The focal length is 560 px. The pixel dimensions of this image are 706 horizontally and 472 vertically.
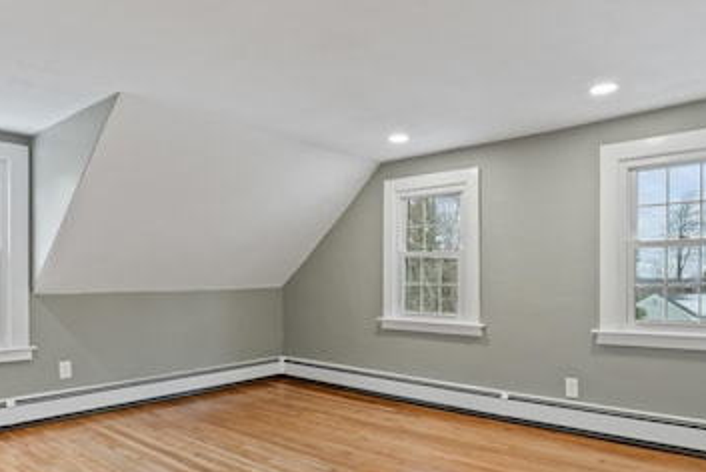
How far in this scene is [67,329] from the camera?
4.52 meters

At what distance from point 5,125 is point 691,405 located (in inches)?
200

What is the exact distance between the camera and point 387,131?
169 inches

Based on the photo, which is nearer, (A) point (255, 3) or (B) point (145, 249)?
(A) point (255, 3)

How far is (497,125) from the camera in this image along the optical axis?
411 cm

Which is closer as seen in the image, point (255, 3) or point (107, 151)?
point (255, 3)

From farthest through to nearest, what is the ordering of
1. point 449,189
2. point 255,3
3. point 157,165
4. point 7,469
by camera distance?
point 449,189 → point 157,165 → point 7,469 → point 255,3

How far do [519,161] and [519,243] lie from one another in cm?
64

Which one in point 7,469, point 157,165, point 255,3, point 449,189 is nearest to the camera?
point 255,3

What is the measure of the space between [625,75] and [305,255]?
363 cm

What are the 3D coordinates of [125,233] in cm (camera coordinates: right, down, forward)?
(-178, -1, 433)

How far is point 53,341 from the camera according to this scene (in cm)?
443

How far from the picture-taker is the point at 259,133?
421 centimetres

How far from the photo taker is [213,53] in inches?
112

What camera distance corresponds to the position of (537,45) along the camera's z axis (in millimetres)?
2725

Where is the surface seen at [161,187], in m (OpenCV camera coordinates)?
(-1.42, -0.35, 4.15)

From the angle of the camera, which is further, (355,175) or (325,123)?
(355,175)

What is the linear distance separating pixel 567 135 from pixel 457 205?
1075mm

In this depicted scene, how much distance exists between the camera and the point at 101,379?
4670mm

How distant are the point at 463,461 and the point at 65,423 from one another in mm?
3100

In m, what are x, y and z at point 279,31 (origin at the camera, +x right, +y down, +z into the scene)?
(-0.34, -0.92, 2.61)

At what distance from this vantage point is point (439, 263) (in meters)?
4.97

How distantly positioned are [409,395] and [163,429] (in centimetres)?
213
